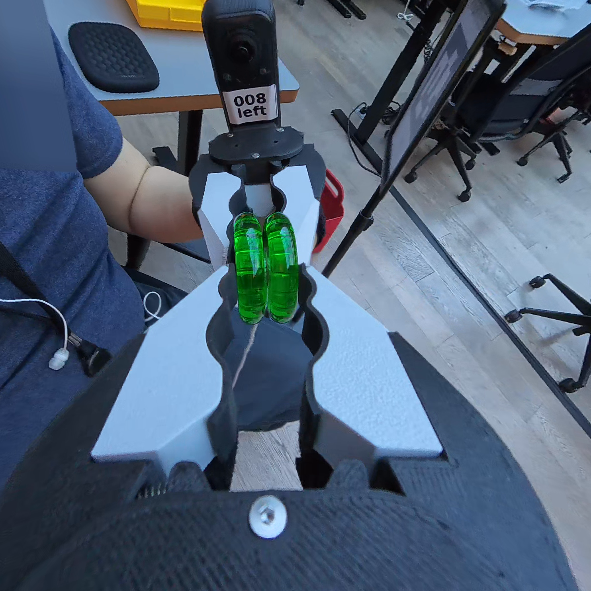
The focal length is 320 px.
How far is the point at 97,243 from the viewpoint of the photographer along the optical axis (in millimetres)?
345

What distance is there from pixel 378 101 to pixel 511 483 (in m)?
2.140

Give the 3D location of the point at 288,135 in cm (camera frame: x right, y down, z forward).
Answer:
(-0.6, -12.3, 24.6)

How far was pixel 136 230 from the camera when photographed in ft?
1.476

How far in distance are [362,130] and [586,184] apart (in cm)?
224.2

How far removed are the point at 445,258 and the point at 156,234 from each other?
1705 millimetres

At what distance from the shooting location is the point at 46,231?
27.7 cm

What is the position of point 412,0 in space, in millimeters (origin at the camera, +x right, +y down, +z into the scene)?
(1290, -3305, 3679)

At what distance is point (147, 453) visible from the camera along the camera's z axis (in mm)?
61

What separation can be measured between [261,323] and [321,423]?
53.4cm

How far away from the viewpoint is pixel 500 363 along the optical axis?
1.581 metres

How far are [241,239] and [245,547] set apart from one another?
0.128 m

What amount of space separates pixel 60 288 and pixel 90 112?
0.619ft

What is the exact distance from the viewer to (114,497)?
2.13 inches

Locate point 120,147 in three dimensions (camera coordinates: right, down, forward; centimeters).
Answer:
(-21.2, -17.8, 37.0)

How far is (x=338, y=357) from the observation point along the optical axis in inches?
3.40

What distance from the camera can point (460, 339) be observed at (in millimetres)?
1571

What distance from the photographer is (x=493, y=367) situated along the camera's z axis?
1554mm
